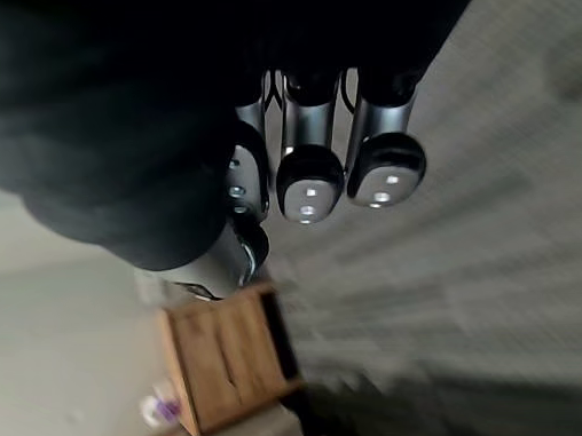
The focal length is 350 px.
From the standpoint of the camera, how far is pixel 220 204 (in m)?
0.074

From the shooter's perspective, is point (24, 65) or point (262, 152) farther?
point (262, 152)

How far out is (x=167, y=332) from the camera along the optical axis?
1.112 meters

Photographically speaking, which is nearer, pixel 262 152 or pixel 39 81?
pixel 39 81

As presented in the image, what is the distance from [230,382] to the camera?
112.5cm

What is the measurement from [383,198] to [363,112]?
29 mm

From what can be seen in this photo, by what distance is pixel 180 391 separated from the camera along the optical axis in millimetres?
1081

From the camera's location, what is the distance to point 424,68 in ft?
0.266

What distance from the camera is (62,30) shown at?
4.1 centimetres

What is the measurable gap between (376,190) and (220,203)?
0.191 feet

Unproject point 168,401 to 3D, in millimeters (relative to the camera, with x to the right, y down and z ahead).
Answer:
(-467, 703, 1245)

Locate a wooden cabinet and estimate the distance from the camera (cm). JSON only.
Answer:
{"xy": [226, 358], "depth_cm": 114.8}

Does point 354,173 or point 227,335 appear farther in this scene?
point 227,335

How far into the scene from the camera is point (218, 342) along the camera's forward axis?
1159 millimetres

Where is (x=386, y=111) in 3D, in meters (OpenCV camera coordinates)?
(0.026, -0.029, 0.099)

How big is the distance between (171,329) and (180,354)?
0.293ft

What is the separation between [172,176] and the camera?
61mm

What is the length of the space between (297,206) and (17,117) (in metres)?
0.081
